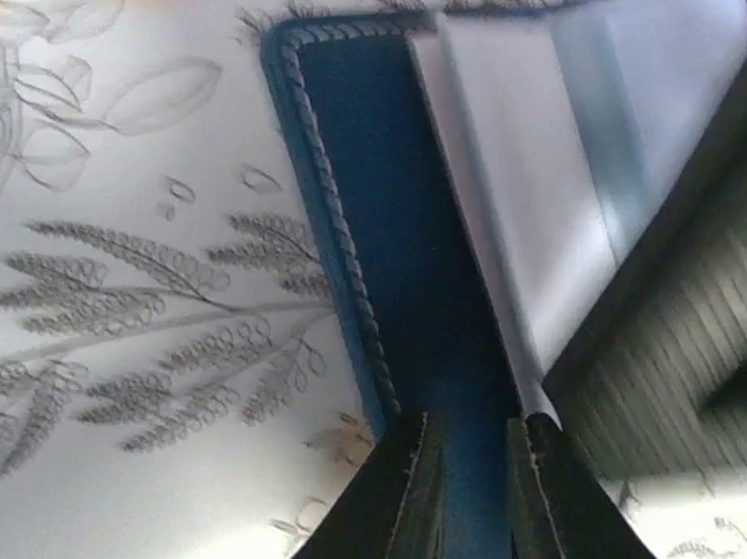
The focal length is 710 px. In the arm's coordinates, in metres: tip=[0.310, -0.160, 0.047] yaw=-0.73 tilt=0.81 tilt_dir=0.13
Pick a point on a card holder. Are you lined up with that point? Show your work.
Card holder: at (367, 201)
Spot straight below the gripper: (358, 414)
Offset right in the image ≈ 0.001 m
Offset up in the image ≈ 0.038 m
Image right, in the arm's axes = (cos(yaw), sin(yaw)) = (cos(-0.73), sin(-0.73)) = (0.745, -0.667)
Image up, in the arm's axes = (-sin(yaw), cos(yaw)) = (0.667, 0.745)
Move = offset right · image right + offset up · image up = 0.001 · (0.745, -0.667) + 0.038 · (0.667, 0.745) = (0.026, 0.028) m
New position = tip + move = (0.310, -0.160) + (0.026, 0.028) = (0.336, -0.132) m
Distance to move = √(0.026² + 0.028²) = 0.038 m
Lined up (within 0.02 m)? 0.038 ≥ 0.02, so no
